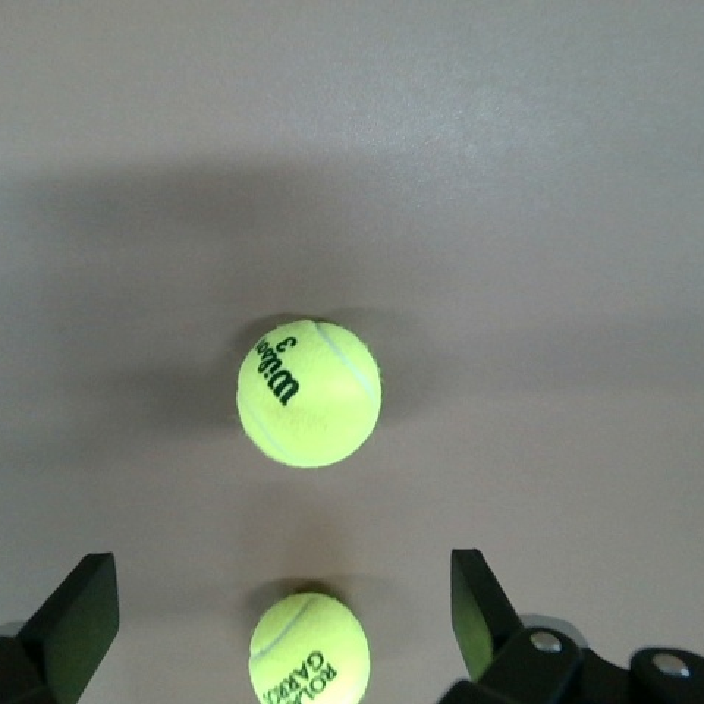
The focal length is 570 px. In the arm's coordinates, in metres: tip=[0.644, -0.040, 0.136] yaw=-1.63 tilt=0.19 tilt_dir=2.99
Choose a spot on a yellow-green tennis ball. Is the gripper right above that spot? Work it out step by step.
Yellow-green tennis ball: pixel (310, 377)
Going straight down, the gripper lands at: (297, 438)
Error right in the picture ≈ 0.006 m
Error up in the picture ≈ 0.025 m
Picture right, in the arm's axes = (cos(yaw), sin(yaw)) = (cos(-1.63), sin(-1.63)) = (-0.059, -0.998)
Picture up, in the arm's axes = (-sin(yaw), cos(yaw)) = (0.998, -0.059)
Move = error right · picture right + error up · picture up = 0.006 · (-0.059, -0.998) + 0.025 · (0.998, -0.059) = (0.025, -0.007) m
New position = tip + move = (0.644, -0.040) + (0.025, -0.007) = (0.669, -0.047) m
Length of the move = √(0.025² + (-0.007)²) = 0.026 m
Lined up (within 0.02 m)? 0.026 ≥ 0.02, so no
